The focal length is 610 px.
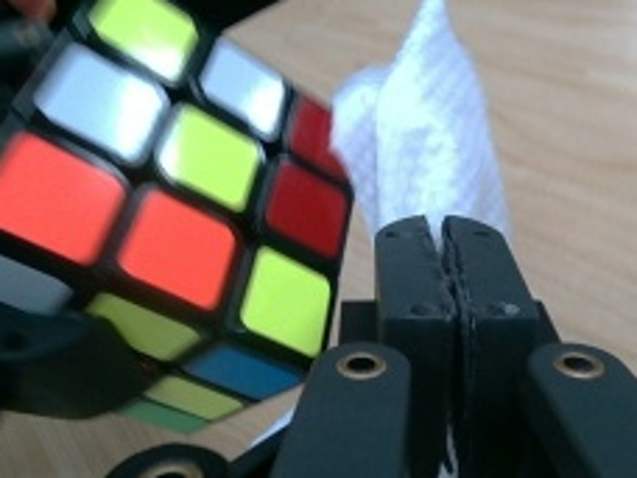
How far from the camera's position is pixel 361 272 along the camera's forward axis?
0.272 meters

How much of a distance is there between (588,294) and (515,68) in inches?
7.30

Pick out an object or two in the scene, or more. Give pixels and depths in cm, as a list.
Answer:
- white wipe (426, 135): 11.4 cm
- scrambled colour cube (163, 197): 12.0 cm

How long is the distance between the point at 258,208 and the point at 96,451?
0.159 m

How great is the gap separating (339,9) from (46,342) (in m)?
0.463

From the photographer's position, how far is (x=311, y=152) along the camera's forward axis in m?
0.151

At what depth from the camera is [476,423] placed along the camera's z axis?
75 mm

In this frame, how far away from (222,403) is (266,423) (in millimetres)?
97

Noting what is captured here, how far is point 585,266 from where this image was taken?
23.7cm

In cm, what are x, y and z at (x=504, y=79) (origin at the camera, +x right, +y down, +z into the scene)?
(11.2, -9.6, 35.6)

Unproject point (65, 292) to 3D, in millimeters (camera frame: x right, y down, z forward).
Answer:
(-43, 9, 108)

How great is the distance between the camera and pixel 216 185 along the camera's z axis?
129mm

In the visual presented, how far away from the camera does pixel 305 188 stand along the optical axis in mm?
141

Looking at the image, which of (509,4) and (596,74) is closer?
(596,74)

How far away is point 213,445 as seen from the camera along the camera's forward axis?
0.229m

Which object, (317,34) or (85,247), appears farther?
(317,34)

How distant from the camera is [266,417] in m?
0.231

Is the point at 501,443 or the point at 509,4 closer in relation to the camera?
the point at 501,443
